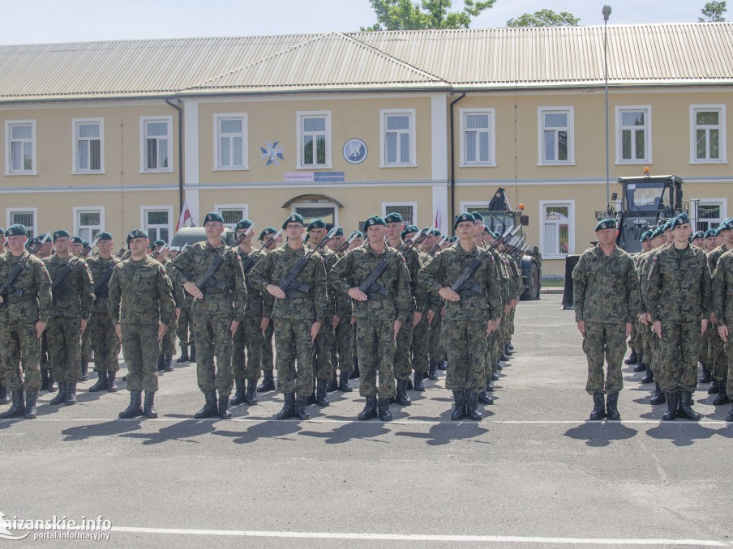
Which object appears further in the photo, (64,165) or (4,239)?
(64,165)

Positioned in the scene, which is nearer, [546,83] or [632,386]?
[632,386]

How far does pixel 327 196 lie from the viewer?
31.3m

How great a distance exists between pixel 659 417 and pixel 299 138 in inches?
951

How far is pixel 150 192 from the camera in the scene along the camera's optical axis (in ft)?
107

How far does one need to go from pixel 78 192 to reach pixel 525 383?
1011 inches

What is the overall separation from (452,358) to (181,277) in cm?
300

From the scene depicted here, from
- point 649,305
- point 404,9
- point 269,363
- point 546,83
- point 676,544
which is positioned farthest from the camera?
point 404,9

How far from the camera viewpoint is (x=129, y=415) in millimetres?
9242

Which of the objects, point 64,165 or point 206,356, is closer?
point 206,356

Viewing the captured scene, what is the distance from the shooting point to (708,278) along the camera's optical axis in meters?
8.76

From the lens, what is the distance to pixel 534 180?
103 feet

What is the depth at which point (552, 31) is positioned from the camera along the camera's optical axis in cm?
3485

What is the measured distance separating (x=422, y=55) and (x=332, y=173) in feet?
22.1

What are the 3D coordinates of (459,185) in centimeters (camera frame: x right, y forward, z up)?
(339, 3154, 327)

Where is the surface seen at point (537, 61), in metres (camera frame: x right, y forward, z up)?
(6.50, 32.74, 8.10)

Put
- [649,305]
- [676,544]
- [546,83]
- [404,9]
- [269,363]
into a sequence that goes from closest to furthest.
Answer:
[676,544], [649,305], [269,363], [546,83], [404,9]

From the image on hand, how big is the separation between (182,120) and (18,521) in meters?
27.8

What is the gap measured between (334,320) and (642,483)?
4880 millimetres

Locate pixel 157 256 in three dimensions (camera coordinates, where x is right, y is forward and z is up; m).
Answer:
(-3.82, 15.88, 0.33)

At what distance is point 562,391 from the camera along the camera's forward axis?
10.5 metres

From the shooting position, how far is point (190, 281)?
915 centimetres

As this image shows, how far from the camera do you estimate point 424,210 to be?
3118 centimetres
